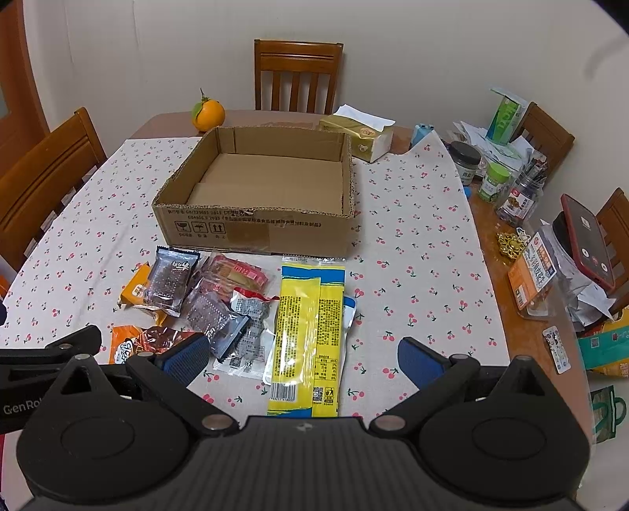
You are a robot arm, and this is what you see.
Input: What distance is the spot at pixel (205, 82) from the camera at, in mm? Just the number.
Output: 1166
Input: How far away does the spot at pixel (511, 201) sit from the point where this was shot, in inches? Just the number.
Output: 17.7
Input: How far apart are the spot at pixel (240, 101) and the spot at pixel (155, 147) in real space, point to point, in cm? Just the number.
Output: 88.1
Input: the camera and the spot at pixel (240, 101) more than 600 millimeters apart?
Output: yes
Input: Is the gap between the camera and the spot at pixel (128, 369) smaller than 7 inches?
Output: yes
